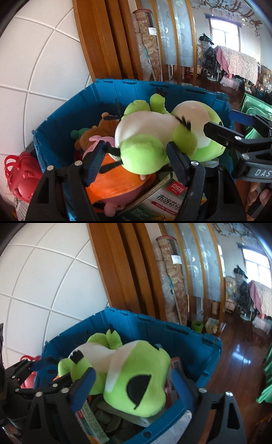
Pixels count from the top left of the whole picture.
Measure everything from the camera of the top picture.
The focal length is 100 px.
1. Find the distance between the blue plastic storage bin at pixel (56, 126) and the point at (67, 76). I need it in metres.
0.352 m.
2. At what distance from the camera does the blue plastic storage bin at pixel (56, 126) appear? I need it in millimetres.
324 mm.
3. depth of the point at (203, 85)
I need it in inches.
86.6 in.
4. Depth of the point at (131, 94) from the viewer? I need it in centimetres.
37.4 cm.
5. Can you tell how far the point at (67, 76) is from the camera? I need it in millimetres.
514 mm.
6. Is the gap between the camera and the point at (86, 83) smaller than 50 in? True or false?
True.
